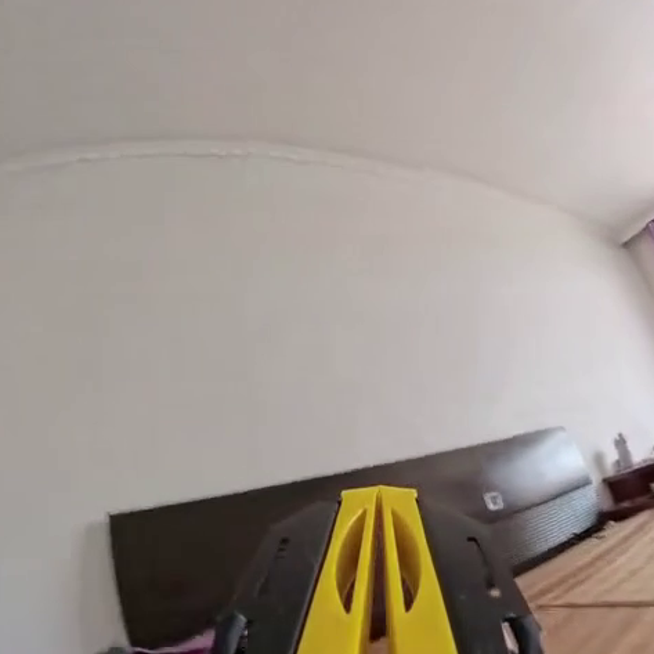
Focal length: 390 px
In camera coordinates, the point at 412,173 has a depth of 10.4 ft.
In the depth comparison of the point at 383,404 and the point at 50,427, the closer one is the point at 50,427.
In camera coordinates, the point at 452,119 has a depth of 9.1 ft.
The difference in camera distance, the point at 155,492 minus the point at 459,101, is -4.0 ft.
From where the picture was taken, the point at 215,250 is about 7.1 ft away.
